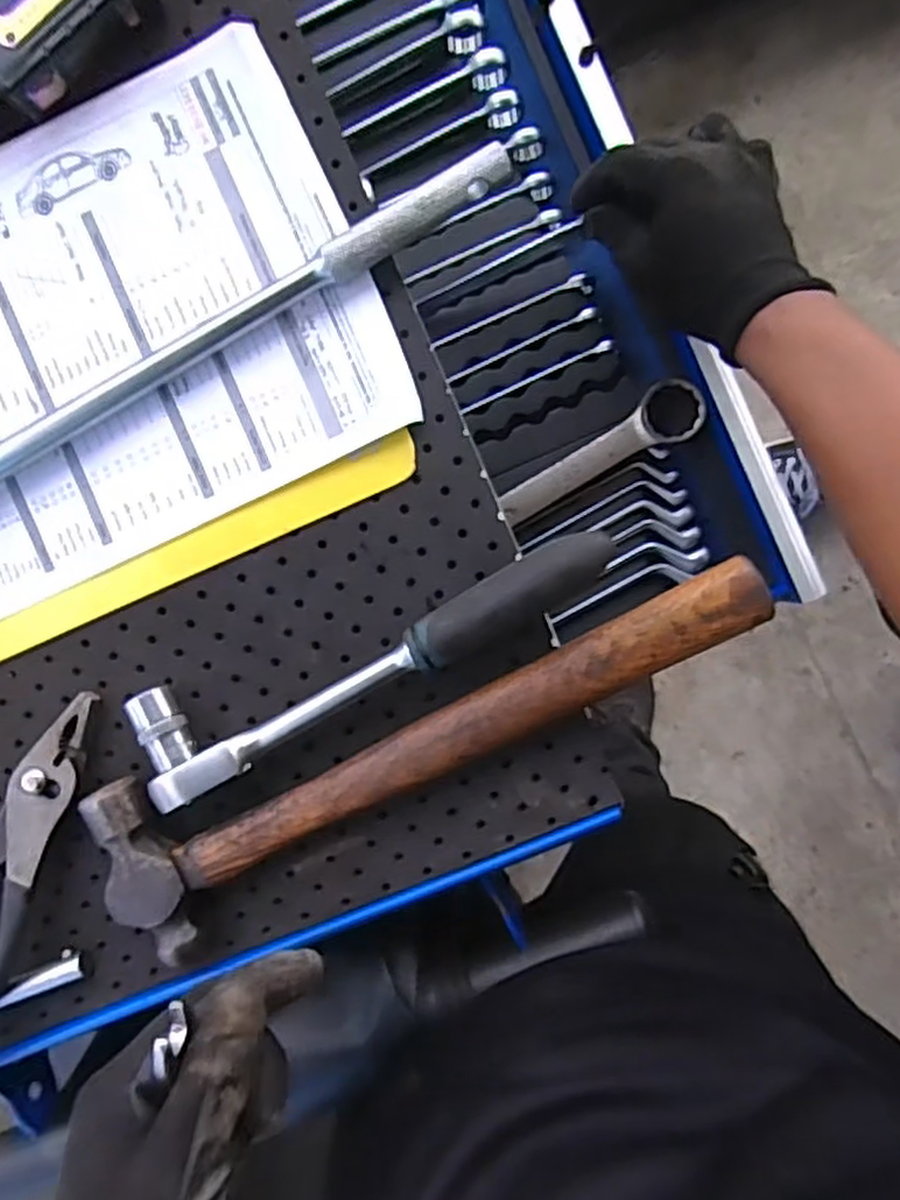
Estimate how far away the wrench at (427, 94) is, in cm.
51.8
